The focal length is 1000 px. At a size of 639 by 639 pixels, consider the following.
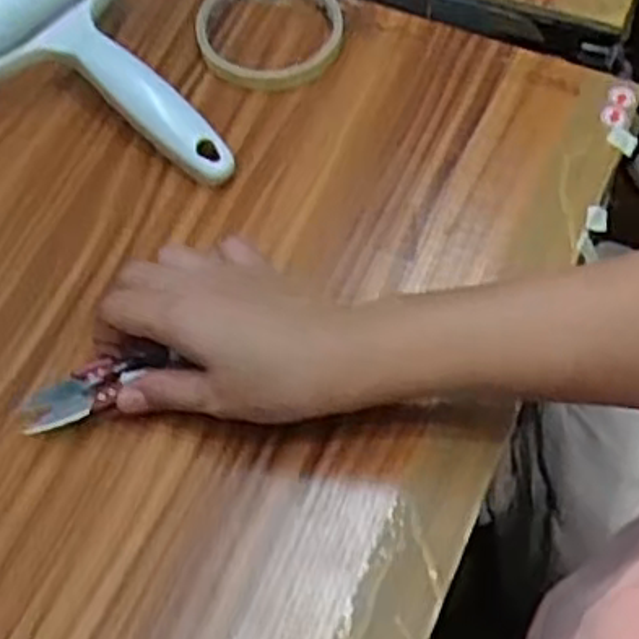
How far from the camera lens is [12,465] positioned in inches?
18.46

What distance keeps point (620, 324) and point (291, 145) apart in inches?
9.60

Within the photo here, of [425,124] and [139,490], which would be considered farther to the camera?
[425,124]

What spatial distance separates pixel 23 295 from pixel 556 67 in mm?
331

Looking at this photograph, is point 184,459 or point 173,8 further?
point 173,8

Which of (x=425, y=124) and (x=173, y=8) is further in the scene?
(x=173, y=8)

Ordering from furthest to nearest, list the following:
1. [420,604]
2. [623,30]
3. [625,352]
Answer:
[623,30] → [420,604] → [625,352]

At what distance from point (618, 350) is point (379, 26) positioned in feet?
0.967

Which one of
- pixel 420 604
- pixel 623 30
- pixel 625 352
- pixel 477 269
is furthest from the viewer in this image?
pixel 623 30

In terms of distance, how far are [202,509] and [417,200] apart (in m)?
0.200

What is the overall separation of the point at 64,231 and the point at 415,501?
25.9 centimetres

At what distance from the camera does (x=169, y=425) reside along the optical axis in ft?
1.552

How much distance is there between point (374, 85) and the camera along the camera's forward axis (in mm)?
561

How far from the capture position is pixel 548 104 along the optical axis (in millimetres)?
558

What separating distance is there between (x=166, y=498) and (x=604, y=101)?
32.1cm

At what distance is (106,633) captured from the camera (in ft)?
1.424

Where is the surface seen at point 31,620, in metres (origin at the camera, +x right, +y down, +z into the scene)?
(-0.122, 0.128, 0.437)

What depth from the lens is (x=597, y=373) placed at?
1.282 ft

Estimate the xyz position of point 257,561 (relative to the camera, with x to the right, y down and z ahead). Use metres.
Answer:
(-0.027, 0.107, 0.444)

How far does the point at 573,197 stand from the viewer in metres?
0.534

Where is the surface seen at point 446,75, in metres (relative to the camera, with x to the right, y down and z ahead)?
(0.073, -0.139, 0.565)

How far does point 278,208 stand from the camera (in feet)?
1.816

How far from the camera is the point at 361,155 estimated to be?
554mm
